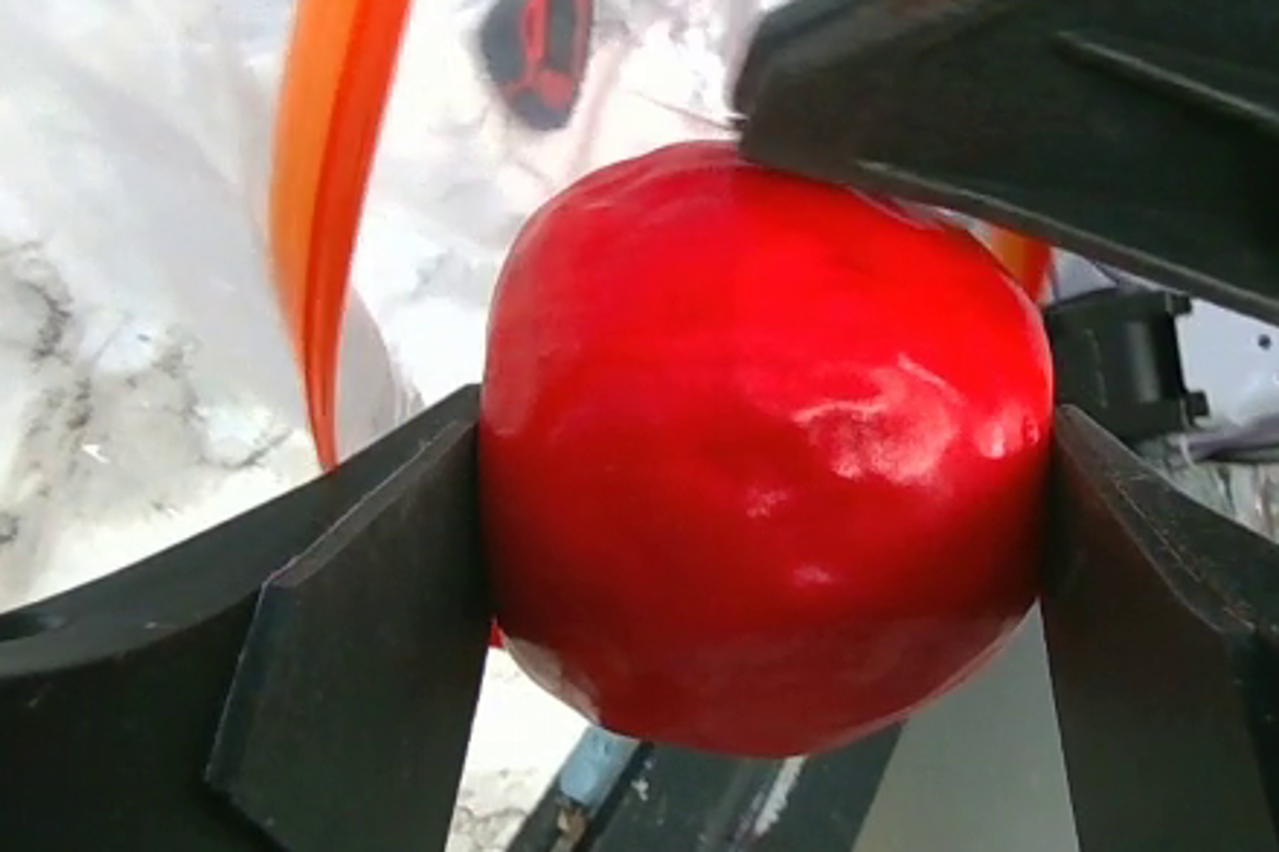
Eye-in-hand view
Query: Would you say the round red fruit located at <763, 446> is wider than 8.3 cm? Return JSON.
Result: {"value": false}
